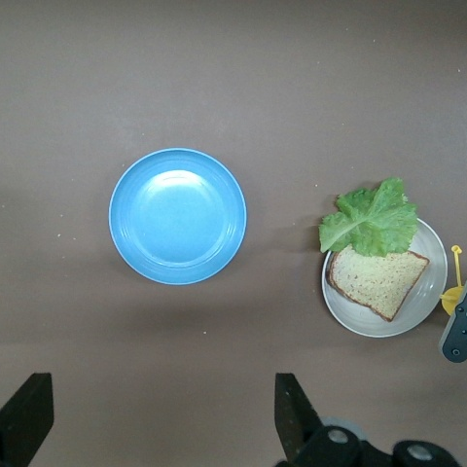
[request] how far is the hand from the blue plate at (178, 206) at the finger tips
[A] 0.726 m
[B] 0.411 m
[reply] B
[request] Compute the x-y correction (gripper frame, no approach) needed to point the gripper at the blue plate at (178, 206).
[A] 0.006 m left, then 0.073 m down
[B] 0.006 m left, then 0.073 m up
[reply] B
